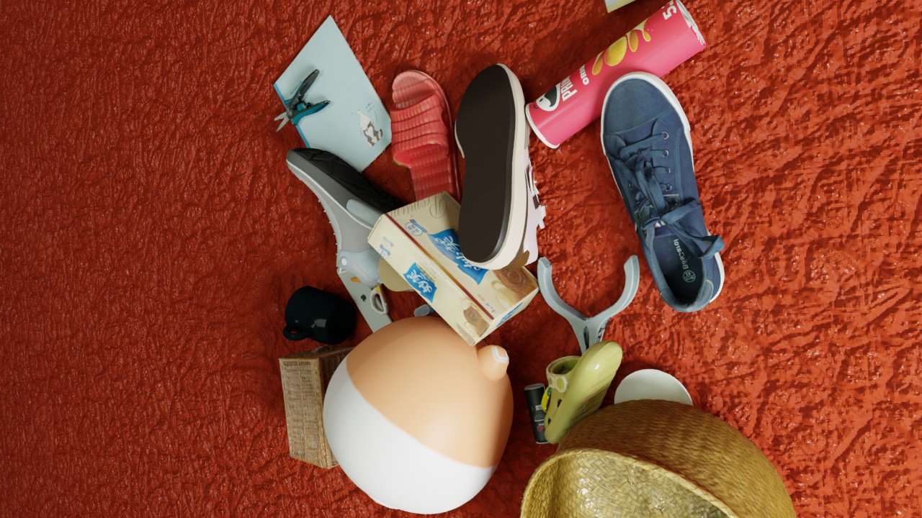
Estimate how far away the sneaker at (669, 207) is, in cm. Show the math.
Edge pixels: (621, 76), (707, 304)
Actual span across the view ≈ 28.0 cm
Span in the image = √((707 - 621)² + (304 - 76)²) = 244 px
Focal length ≈ 660 px
Distance from the camera = focal length · actual span / span in the image = 660 · 28.0 / 244 = 75.7 cm
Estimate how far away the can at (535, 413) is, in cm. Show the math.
Edge pixels: (536, 383), (538, 444)
Actual span across the view ≈ 8.8 cm
Span in the image = √((538 - 536)² + (444 - 383)²) = 61 px
Distance from the camera = focal length · actual span / span in the image = 660 · 8.8 / 61 = 95.2 cm
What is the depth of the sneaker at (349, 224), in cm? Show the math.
Edge pixels: (288, 151), (376, 286)
Actual span across the view ≈ 26.5 cm
Span in the image = √((376 - 288)² + (286 - 151)²) = 161 px
Distance from the camera = focal length · actual span / span in the image = 660 · 26.5 / 161 = 108.6 cm
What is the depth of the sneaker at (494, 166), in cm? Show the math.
Edge pixels: (496, 64), (504, 268)
Actual span across the view ≈ 28.2 cm
Span in the image = √((504 - 496)² + (268 - 64)²) = 204 px
Distance from the camera = focal length · actual span / span in the image = 660 · 28.2 / 204 = 91.2 cm
